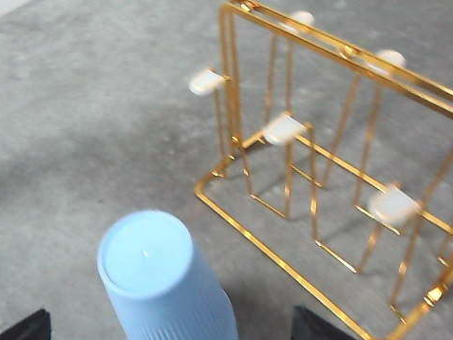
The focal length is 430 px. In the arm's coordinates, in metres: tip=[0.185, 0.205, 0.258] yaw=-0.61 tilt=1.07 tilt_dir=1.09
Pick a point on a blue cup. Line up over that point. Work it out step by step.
Blue cup: pixel (168, 298)
Where the gripper would land: below the picture
Error right in the picture ~ -0.024 m
Error up in the picture ~ 0.062 m
Picture right, in the arm's axes = (cos(yaw), sin(yaw)) = (cos(-0.61), sin(-0.61)) = (0.820, -0.573)
Picture up, in the arm's axes = (-sin(yaw), cos(yaw)) = (0.573, 0.820)
Move = error right * picture right + error up * picture up = -0.024 * (0.820, -0.573) + 0.062 * (0.573, 0.820) = (0.016, 0.065) m
Goal = tip + move = (0.185, 0.205) + (0.016, 0.065) = (0.201, 0.270) m
Distance to move = sqrt(0.016**2 + 0.065**2) = 0.067 m
Lined up before moving (within 0.02 m)? 0.067 >= 0.02, so no
